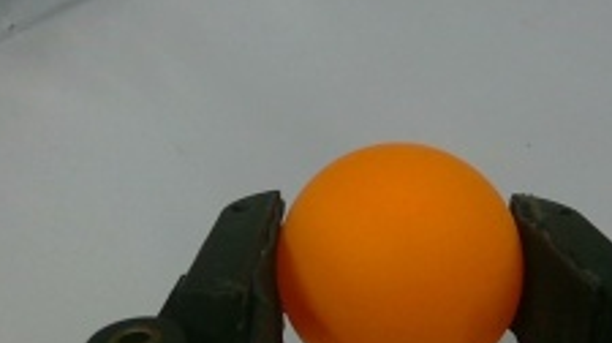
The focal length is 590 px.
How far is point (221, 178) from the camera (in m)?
0.22
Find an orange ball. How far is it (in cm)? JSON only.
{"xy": [398, 251], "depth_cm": 7.6}
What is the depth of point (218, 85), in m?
0.24
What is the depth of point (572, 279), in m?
0.07
